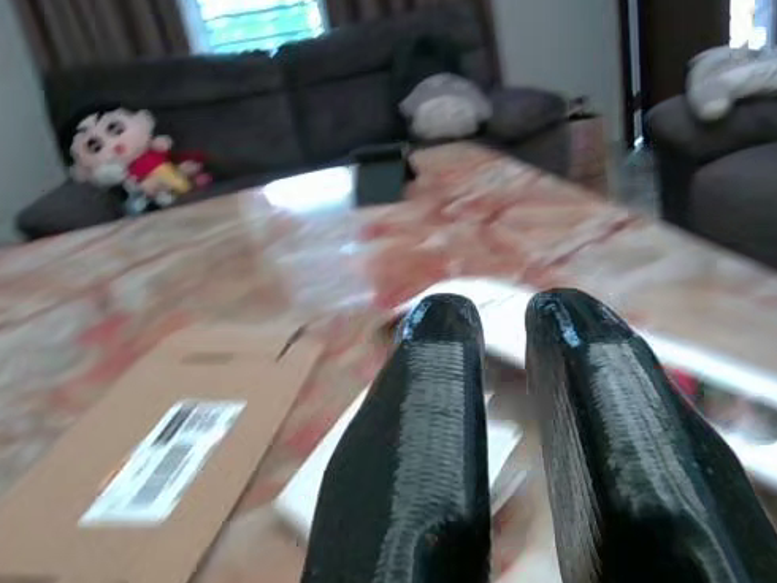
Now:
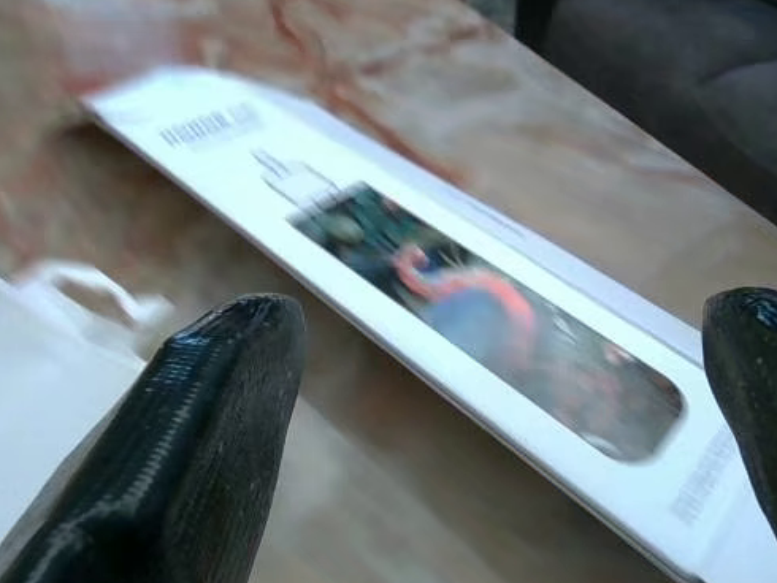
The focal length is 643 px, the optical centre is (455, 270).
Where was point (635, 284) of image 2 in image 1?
[770, 370]
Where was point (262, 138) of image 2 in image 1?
[509, 312]
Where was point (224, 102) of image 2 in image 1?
[480, 296]
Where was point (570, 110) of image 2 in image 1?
[707, 264]
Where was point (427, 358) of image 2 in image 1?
hidden
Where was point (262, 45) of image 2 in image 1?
[483, 259]
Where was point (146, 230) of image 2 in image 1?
hidden
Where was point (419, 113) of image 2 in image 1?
[598, 285]
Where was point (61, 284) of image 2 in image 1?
hidden
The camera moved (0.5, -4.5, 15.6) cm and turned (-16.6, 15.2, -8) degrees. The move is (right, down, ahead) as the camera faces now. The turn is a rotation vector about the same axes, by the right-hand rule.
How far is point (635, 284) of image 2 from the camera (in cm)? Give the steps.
In image 1: (770, 370)
Lens distortion: small
Corrected for the turn = (770, 370) rotated by (16.6, -15.2, 8) degrees = (574, 209)
Parallax in y = 209 - 284 = -75 px
Pixels from centre = 209 - 270 = -61 px
Depth = (focal length * move down - pixels from centre * move ahead) / parallax = (643 * (-4.5) - (-61) * 15.6) / (-75) = (-2893.5 - (-951.6)) / (-75) = -1941.9 / (-75) = 25.9 cm
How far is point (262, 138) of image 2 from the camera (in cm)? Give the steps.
In image 1: (509, 312)
Lens distortion: small
Corrected for the turn = (509, 312) rotated by (16.6, -15.2, 8) degrees = (342, 117)
Parallax in x = 342 - 262 = 80 px
Pixels from centre = 342 - 455 = -113 px
Depth = (focal length * move right - pixels from centre * move ahead) / parallax = (643 * 0.5 - (-113) * 15.6) / 80 = (321.5 - (-1762.8)) / 80 = 2084.3 / 80 = 26.1 cm
